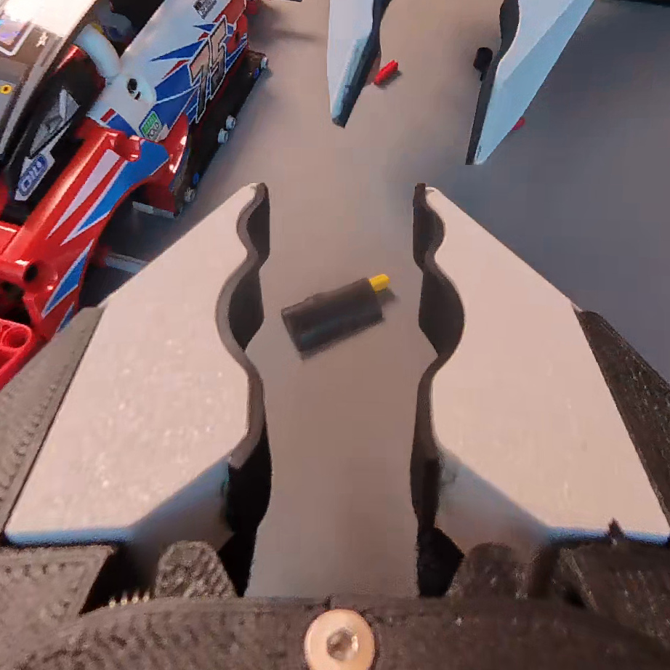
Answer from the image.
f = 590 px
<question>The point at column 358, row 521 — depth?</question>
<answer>Its depth is about 17.5cm.</answer>
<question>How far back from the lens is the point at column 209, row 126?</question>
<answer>I'd estimate 22.5cm.</answer>
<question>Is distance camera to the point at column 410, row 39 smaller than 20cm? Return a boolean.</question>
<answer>False</answer>
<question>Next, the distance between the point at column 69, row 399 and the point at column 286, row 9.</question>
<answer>It's about 25.4cm.</answer>
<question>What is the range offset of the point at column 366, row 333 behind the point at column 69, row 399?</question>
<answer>Approximately 11.8cm.</answer>
